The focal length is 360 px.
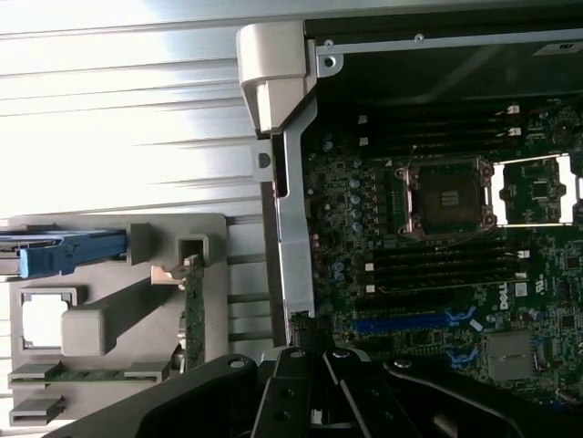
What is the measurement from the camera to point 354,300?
348 millimetres

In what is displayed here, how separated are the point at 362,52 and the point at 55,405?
1.369ft

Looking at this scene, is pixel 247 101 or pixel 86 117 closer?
pixel 247 101

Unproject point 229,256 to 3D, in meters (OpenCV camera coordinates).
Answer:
(-0.062, 0.034, 0.366)

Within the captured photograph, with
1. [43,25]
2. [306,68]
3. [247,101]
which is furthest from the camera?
[43,25]

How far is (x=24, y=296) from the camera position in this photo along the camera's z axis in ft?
1.13

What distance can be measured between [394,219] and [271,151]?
0.589 ft

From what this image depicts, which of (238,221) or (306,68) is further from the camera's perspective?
(238,221)

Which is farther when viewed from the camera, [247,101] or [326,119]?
[326,119]

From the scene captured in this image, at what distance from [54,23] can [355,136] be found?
323 mm

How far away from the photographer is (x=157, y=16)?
0.36 m

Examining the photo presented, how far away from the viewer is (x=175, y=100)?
0.36 m

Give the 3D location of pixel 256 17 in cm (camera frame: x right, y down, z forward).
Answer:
(-3.4, -20.5, 35.5)

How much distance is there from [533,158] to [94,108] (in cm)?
43.8

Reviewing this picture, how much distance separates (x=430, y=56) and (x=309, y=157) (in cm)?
14.9

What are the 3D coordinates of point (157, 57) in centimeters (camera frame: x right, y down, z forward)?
(-13.4, -16.6, 35.8)

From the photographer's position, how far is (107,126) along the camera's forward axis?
36.1 centimetres

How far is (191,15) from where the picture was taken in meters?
0.35

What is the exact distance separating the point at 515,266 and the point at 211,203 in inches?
11.96

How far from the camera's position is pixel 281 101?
0.650ft

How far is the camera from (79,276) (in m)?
0.36

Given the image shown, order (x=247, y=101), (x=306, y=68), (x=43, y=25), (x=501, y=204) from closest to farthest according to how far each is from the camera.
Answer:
(x=306, y=68), (x=247, y=101), (x=501, y=204), (x=43, y=25)

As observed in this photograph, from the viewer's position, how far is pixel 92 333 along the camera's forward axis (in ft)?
0.73
